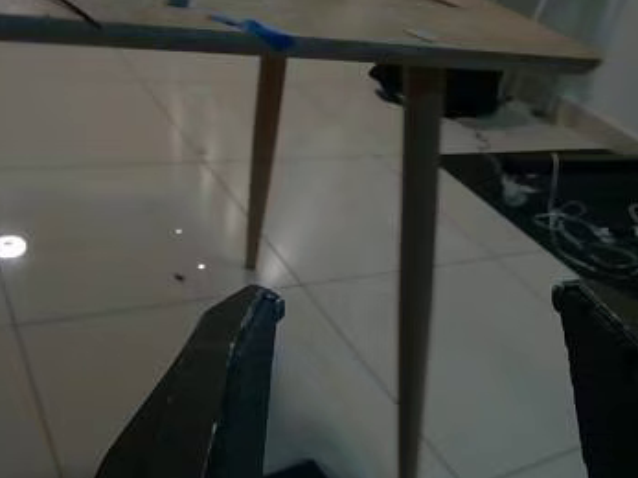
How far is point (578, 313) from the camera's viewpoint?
0.333ft

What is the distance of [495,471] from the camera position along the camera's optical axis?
3.987 ft

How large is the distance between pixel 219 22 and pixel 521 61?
313mm

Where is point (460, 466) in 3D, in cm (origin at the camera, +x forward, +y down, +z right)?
(121.5, 36.3, 22.9)

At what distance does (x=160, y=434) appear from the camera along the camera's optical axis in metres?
0.08

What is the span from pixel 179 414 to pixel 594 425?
0.170 ft

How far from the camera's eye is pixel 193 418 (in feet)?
0.26

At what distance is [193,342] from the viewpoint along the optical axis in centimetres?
9.3

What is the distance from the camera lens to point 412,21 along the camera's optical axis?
771mm

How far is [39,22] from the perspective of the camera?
54.9 centimetres

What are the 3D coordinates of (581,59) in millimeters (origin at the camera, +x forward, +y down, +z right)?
(782, -191, 280)

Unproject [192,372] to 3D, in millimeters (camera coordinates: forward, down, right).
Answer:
(87, 15, -14)

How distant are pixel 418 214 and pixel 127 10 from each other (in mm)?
436

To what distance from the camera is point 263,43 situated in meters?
0.62

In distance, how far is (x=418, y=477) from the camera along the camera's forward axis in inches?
43.31
